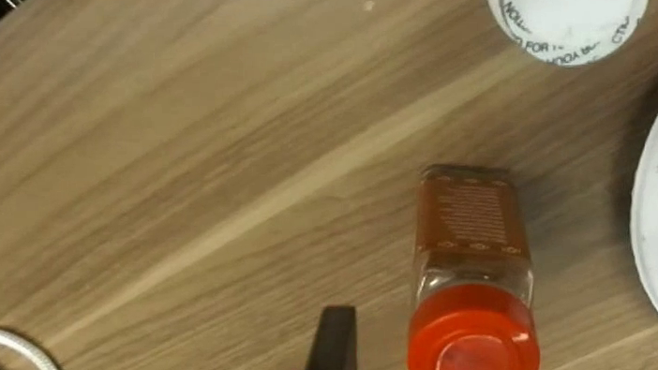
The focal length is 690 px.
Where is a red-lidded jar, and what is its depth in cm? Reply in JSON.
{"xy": [473, 344], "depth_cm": 21.8}
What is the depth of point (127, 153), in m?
0.31
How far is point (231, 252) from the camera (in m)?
0.33
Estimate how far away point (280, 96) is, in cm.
29.2
